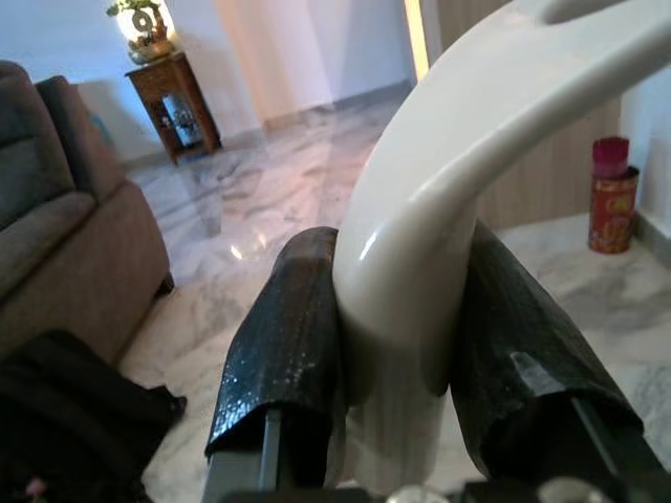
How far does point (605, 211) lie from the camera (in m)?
1.12

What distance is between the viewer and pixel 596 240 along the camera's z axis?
3.904 feet

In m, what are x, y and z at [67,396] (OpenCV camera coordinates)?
(-0.609, 0.343, 0.955)

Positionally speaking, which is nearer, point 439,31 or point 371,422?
point 371,422

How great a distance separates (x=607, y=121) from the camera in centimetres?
118.1

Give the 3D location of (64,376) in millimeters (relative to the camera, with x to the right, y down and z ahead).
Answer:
(-623, 302, 965)

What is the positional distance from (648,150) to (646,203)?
0.475ft

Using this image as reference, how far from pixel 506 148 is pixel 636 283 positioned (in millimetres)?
1241

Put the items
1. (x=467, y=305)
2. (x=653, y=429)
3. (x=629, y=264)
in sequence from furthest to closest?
(x=629, y=264) > (x=653, y=429) > (x=467, y=305)

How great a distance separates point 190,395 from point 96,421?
0.27 m

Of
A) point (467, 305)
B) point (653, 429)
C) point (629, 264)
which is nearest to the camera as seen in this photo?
point (467, 305)

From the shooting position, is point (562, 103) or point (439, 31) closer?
point (562, 103)

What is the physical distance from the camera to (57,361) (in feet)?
3.19

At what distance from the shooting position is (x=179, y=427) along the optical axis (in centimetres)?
112.6

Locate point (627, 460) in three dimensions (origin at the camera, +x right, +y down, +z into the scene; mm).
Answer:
(56, 41, 81)

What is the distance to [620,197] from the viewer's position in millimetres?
1088

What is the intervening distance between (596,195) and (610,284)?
23.7 centimetres

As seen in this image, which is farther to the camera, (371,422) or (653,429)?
(653,429)

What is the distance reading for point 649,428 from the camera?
832 mm

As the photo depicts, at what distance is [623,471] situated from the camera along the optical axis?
0.08 metres

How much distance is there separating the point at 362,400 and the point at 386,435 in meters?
0.01

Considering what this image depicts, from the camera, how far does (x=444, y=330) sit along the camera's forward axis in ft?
0.22
